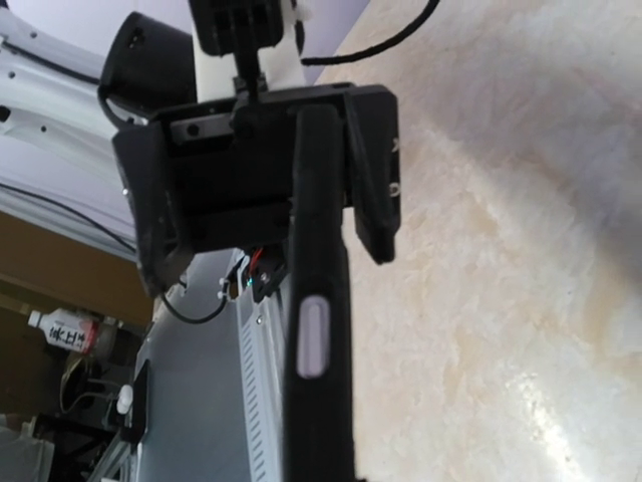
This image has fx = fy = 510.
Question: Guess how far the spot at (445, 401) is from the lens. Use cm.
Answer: Its depth is about 29.7 centimeters.

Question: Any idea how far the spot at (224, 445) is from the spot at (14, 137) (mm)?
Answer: Straight line: 372 millimeters.

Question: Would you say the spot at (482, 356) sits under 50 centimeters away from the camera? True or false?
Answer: true

